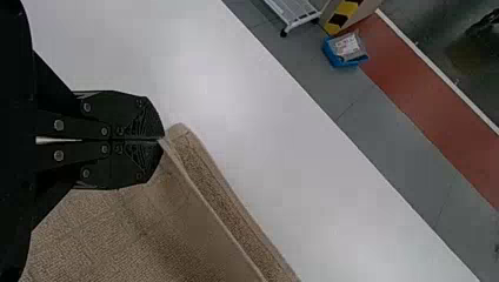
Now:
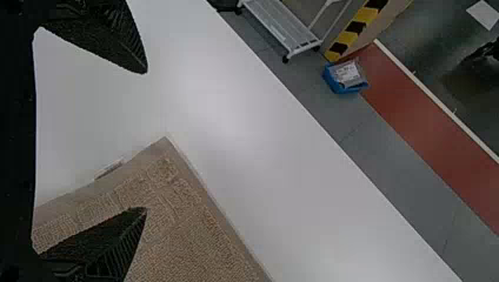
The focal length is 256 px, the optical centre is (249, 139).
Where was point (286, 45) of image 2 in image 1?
[284, 18]
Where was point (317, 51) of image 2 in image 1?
[316, 23]
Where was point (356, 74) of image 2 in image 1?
[355, 47]
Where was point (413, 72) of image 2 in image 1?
[416, 43]
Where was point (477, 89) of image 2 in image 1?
[481, 59]
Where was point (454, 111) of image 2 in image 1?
[456, 82]
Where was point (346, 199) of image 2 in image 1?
[335, 167]
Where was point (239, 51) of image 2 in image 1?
[230, 26]
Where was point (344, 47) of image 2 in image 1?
[344, 19]
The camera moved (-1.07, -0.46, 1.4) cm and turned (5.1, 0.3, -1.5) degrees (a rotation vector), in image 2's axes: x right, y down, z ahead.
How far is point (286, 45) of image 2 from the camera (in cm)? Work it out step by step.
Same point in image 1: (284, 18)
Lens distortion: small
Without the rotation = (284, 18) rotated by (-5.1, -0.3, 1.5) degrees = (284, 46)
Parallax in x = 284 - 286 = -2 px, too small to triangulate
Depth by eye ≈ 172.1 cm
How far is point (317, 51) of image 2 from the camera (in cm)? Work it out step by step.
Same point in image 1: (316, 23)
Lens distortion: small
Without the rotation = (316, 23) rotated by (-5.1, -0.3, 1.5) degrees = (315, 51)
Parallax in x = 315 - 317 = -2 px, too small to triangulate
Depth by eye ≈ 198.6 cm
